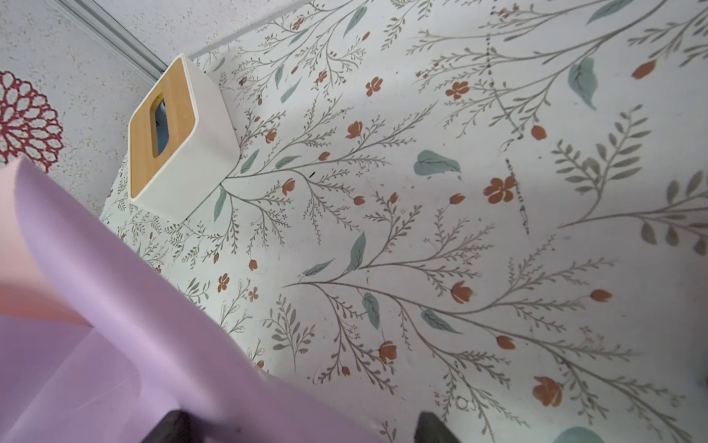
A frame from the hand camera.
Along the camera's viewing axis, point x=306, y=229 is 275 mm out.
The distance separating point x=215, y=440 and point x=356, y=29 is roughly 351 mm.
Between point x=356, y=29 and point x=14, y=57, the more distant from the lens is point x=14, y=57.
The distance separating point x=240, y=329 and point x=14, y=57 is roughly 603 mm.
